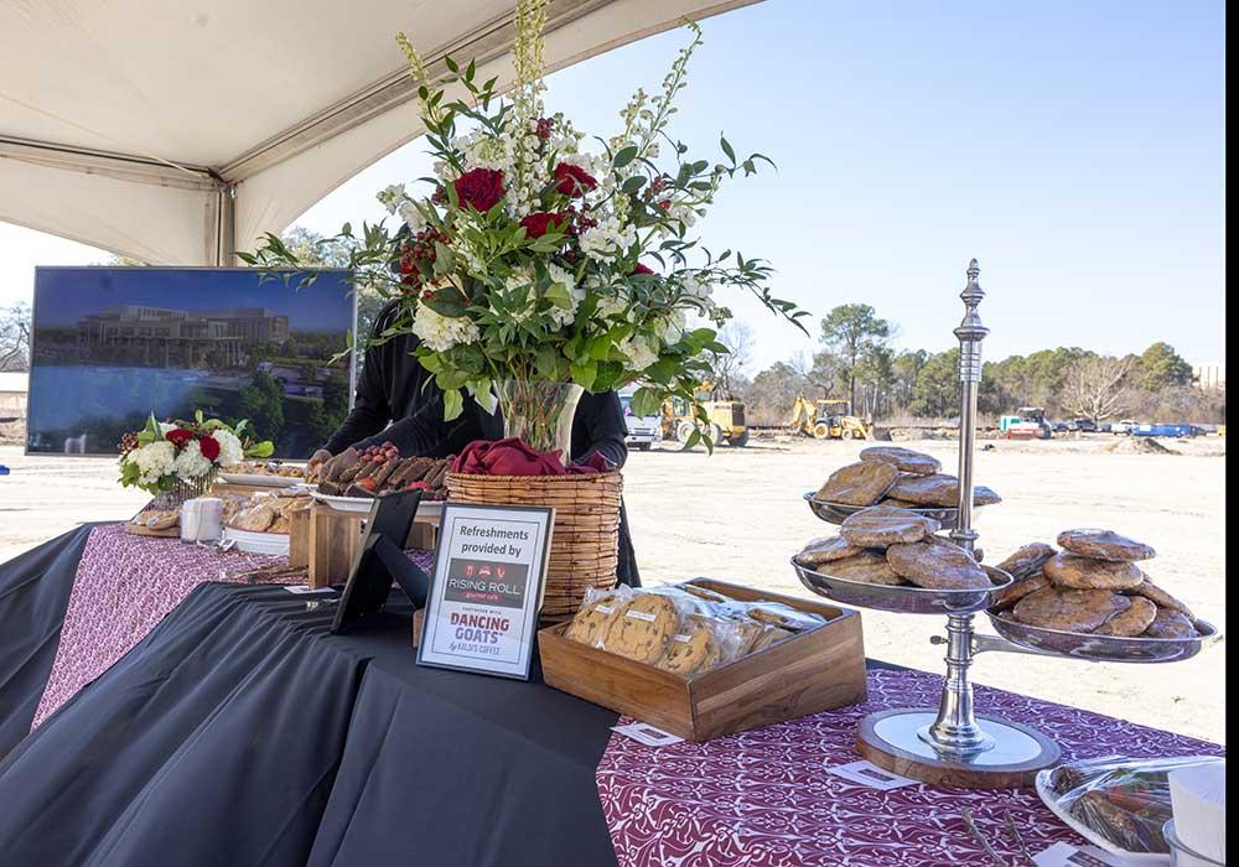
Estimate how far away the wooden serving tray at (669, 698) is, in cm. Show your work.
Edges: (549, 685), (857, 611)
Real span ≈ 32.8 cm
Span in pixels = sqrt((857 - 549)^2 + (685 - 611)^2) = 317 px
Focal length ≈ 900 px
Depth = focal length * real span / span in pixels = 900 * 32.8 / 317 = 93.1 cm
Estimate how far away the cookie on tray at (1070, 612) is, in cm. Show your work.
Edges: (1015, 604), (1120, 612)
Real span ≈ 8.9 cm
Span in pixels = sqrt((1120 - 1015)^2 + (612 - 604)^2) = 105 px
Depth = focal length * real span / span in pixels = 900 * 8.9 / 105 = 76.3 cm
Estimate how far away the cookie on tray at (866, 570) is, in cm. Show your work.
Edges: (816, 569), (905, 581)
Real span ≈ 8.2 cm
Span in pixels = sqrt((905 - 816)^2 + (581 - 569)^2) = 90 px
Depth = focal length * real span / span in pixels = 900 * 8.2 / 90 = 82.0 cm
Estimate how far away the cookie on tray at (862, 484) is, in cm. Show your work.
Edges: (816, 498), (899, 472)
Real span ≈ 9.3 cm
Span in pixels = sqrt((899 - 816)^2 + (498 - 472)^2) = 87 px
Depth = focal length * real span / span in pixels = 900 * 9.3 / 87 = 96.2 cm
